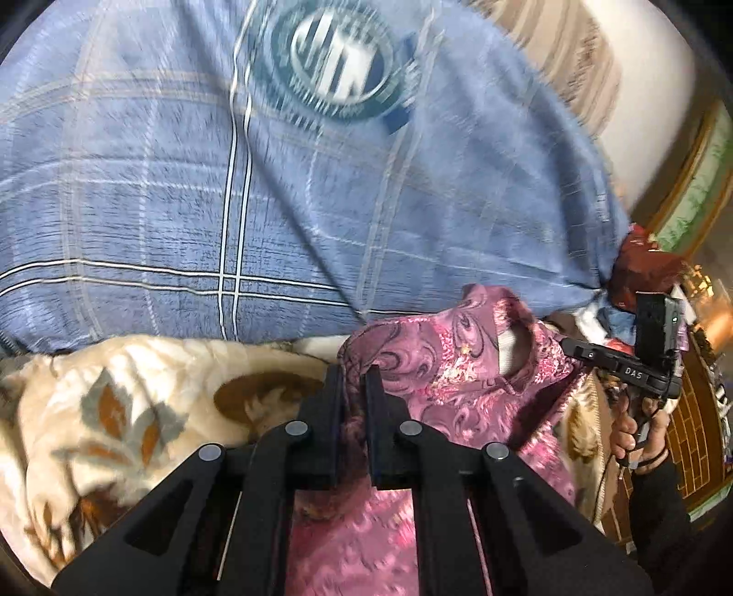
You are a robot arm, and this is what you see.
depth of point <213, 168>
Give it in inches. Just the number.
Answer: 8.2
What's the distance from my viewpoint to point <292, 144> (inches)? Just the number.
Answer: 8.9
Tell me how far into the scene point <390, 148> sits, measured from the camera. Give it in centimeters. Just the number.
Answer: 26.6
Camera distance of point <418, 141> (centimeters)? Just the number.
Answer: 27.3
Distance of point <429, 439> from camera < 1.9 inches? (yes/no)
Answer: No.
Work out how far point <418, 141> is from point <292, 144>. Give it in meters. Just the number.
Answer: 0.140
